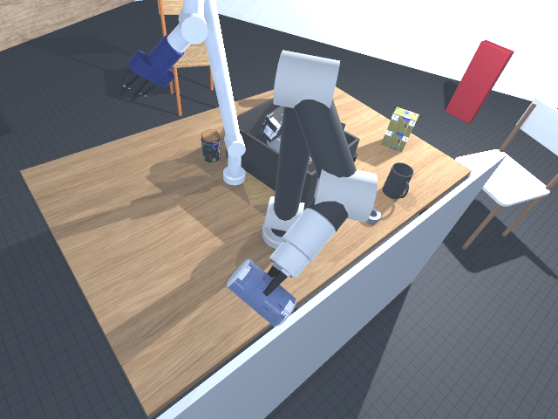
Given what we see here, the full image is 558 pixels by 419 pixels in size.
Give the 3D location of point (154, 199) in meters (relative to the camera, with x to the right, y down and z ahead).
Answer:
(-0.432, -0.035, 1.197)

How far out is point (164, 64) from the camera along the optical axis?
34.50 inches

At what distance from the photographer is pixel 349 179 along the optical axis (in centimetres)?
64.3

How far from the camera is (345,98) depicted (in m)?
1.822

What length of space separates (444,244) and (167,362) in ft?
6.688

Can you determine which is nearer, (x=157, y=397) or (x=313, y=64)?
(x=313, y=64)

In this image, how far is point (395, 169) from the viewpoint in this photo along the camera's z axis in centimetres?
132.2

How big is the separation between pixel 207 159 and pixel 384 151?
77.6 centimetres

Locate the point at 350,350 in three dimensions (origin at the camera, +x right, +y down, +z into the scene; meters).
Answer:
(0.370, 0.724, 1.771)

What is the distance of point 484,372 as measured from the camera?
1.769 metres

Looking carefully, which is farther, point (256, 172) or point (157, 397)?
point (256, 172)

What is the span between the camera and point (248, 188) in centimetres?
128.4

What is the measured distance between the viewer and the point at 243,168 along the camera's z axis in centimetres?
130.7

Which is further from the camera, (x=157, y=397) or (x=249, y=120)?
(x=249, y=120)

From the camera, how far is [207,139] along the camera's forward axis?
1.275 m

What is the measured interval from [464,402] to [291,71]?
70.87 inches

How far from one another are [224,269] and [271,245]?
0.167 meters
